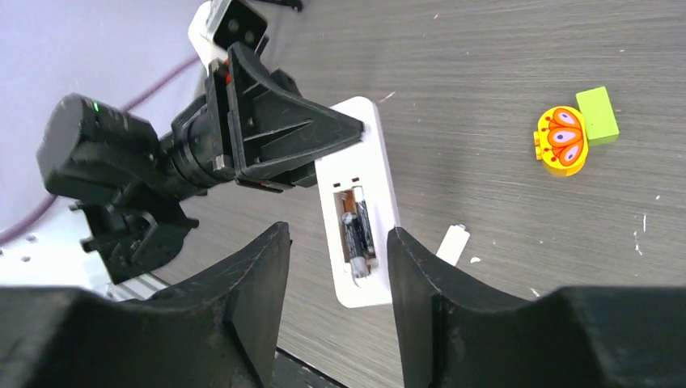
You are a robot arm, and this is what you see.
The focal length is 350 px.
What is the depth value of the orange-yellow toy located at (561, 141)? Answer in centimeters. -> 33cm
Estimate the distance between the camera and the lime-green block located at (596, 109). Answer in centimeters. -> 33cm
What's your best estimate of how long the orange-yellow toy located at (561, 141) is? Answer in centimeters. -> 7cm
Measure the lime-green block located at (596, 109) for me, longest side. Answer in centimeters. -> 5cm
